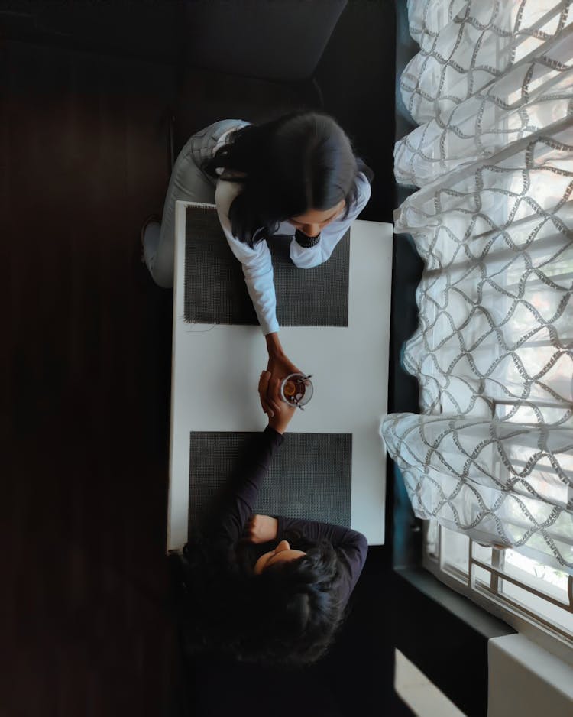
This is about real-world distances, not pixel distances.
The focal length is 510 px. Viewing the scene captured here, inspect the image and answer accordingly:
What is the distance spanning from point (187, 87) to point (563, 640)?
74.5 inches

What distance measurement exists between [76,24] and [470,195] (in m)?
1.39

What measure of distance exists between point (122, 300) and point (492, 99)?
1.23 m

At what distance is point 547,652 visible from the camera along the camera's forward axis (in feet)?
3.45

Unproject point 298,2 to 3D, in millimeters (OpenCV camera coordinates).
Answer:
(34, -1006, 1442)

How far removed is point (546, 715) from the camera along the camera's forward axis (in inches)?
37.2

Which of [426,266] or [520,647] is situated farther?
[426,266]

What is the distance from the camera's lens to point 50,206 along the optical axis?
5.58 ft

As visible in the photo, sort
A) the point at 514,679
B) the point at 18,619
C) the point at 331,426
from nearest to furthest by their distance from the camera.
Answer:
the point at 514,679 < the point at 331,426 < the point at 18,619

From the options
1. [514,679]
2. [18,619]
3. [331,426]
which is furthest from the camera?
[18,619]

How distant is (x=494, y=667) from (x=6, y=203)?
1.89 m

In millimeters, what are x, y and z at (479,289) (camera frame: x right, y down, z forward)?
(429, -154, 1133)

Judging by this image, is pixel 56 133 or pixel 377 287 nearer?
pixel 377 287

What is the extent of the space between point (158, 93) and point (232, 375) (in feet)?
3.72

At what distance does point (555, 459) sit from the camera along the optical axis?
92 centimetres

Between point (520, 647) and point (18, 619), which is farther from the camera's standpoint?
point (18, 619)

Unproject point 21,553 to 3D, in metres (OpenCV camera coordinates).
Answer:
(-0.84, 0.62, 1.62)

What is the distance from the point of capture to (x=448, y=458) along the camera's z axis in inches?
46.6

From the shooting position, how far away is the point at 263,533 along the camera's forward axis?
4.15ft

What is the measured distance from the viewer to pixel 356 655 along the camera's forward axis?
1479 mm

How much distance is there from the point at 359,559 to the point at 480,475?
395 mm

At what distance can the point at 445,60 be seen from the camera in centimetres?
116

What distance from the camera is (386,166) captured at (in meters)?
1.51
